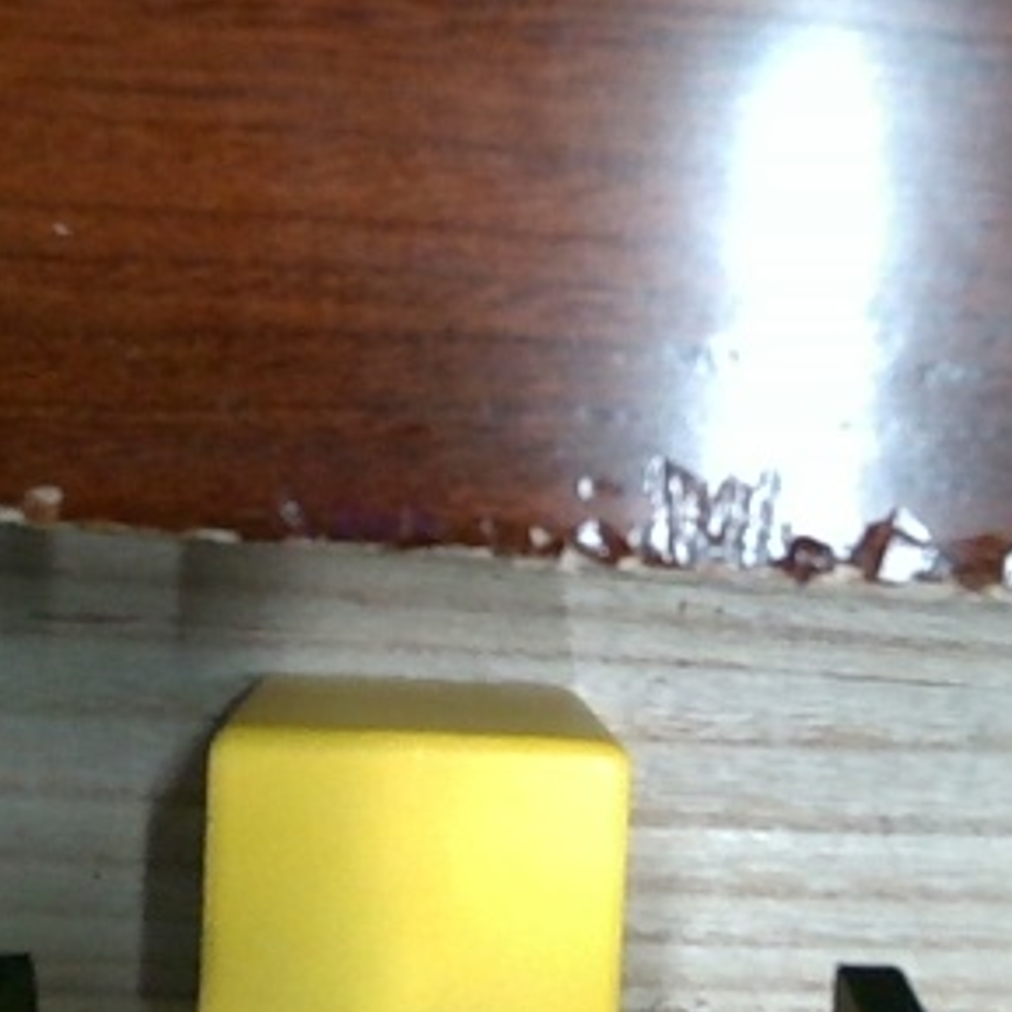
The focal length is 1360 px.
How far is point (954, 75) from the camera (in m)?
0.123
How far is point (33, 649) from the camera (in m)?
0.202
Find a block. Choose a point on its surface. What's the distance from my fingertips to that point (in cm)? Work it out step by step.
Where the fingertips would meet: at (448, 999), depth ≈ 16.4 cm
Block: at (414, 835), depth ≈ 15.9 cm
Ahead = object depth − fingertip depth = 15.9 − 16.4 = -0.5 cm
Right of the fingertips ≈ -0.4 cm
Down from the fingertips ≈ -2.1 cm
Total distance = √(ahead² + right² + down²) = √((-0.5)² + (-0.4)² + (-2.1)²) = 2.2 cm
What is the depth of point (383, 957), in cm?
15.8
